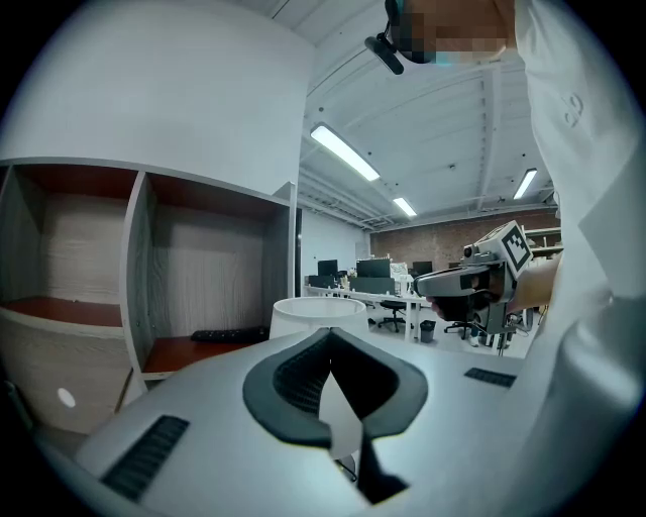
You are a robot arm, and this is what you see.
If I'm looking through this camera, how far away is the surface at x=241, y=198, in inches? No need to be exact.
10 in
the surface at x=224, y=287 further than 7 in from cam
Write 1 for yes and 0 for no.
1
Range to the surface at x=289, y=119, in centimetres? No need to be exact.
46 cm
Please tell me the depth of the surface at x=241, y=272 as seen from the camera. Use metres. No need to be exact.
0.35 m
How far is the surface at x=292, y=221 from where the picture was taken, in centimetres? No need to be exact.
30 cm
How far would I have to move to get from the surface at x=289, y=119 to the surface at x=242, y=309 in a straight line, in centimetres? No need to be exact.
68 cm
